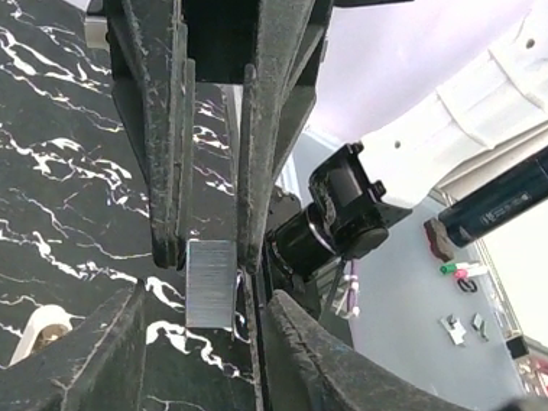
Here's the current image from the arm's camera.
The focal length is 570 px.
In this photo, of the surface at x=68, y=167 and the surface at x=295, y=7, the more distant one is the surface at x=68, y=167.
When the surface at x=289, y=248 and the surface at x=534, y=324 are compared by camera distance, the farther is the surface at x=534, y=324.
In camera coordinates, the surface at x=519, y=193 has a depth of 0.886 metres.
